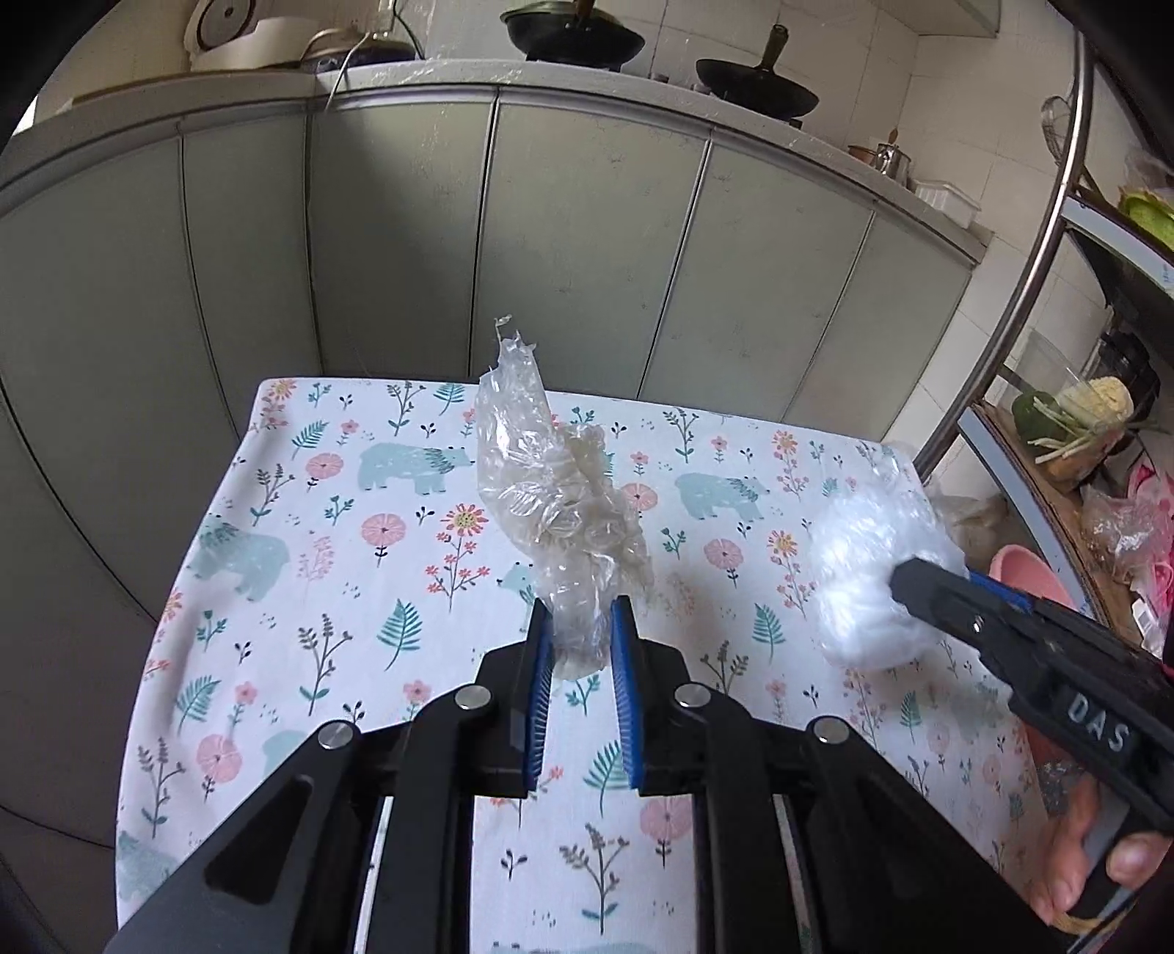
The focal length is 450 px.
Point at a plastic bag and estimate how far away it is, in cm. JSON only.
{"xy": [544, 485], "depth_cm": 12.9}
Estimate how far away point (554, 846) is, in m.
0.128
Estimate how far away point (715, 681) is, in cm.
18.7
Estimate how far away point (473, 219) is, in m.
0.731
